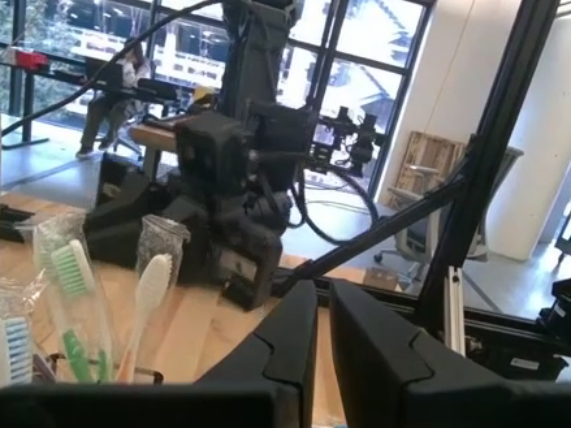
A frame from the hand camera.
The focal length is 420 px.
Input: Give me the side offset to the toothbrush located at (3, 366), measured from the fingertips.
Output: About 11.1 cm to the left, I think.
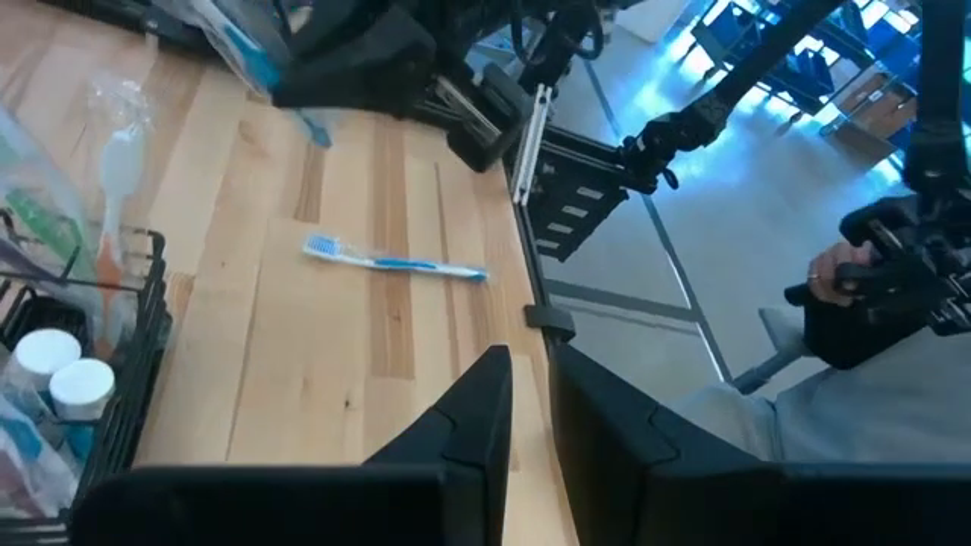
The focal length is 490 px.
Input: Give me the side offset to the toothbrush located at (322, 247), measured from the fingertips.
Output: About 16.3 cm to the left, I think.
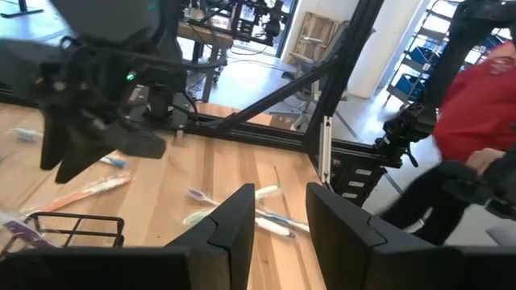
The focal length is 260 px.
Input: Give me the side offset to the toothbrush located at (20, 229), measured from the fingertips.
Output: About 18.4 cm to the left, I think.
